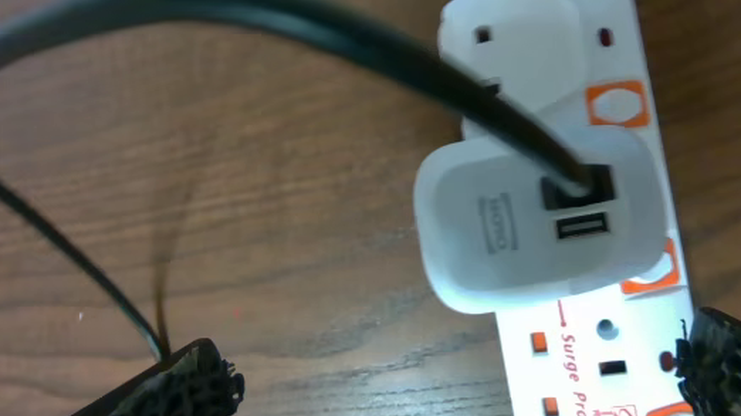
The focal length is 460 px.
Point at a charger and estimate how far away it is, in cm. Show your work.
Location: (525, 246)
Edges: (419, 235), (660, 194)
Apparent span = √((660 - 419)² + (235 - 194)²) = 244 px
Actual span ≈ 6.7 cm
Depth = focal length · actual span / apparent span = 460 · 6.7 / 244 = 12.6 cm
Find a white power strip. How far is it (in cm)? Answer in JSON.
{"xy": [538, 30], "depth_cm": 15.4}
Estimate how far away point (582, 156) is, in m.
0.123
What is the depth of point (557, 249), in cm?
12.3
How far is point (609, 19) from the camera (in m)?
0.154
